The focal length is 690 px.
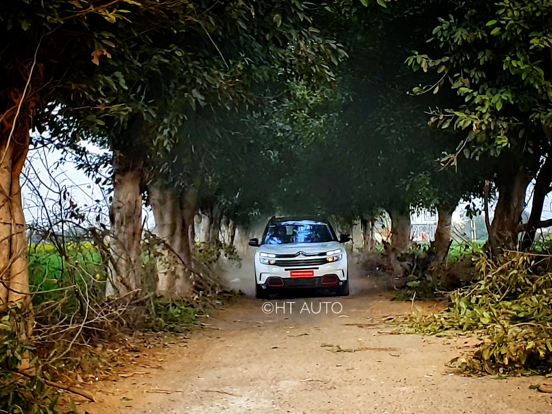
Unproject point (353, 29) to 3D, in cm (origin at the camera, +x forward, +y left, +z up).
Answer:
(1292, -146, 333)

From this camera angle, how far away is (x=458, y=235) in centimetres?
1339

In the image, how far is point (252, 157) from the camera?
15.4 meters

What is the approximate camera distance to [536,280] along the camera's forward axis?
414 inches

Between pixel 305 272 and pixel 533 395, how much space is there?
877 cm

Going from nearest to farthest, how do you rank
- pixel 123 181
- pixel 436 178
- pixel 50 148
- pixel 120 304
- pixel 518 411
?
pixel 518 411 < pixel 50 148 < pixel 120 304 < pixel 123 181 < pixel 436 178

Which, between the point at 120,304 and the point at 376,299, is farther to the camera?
the point at 376,299

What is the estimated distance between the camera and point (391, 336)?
10.0 metres

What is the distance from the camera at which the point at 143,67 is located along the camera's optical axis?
7.99 m

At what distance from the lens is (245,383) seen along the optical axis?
282 inches

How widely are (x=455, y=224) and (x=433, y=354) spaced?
8220mm

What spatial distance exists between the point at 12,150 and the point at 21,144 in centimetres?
10

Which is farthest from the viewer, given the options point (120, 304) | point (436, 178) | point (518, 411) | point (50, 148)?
point (436, 178)

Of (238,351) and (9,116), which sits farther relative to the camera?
(238,351)

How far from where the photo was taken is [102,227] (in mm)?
9595

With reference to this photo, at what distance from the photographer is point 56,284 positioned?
24.4 feet

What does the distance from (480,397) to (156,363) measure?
4010 millimetres

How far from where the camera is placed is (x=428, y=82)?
1205 cm

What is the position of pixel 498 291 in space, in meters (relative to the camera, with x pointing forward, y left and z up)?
(10.98, -3.59, -1.36)

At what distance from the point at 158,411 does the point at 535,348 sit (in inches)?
153

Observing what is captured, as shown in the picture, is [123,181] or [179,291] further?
[179,291]

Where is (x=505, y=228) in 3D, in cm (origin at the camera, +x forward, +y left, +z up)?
(1411, -476, -45)

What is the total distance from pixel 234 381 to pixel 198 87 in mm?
3657
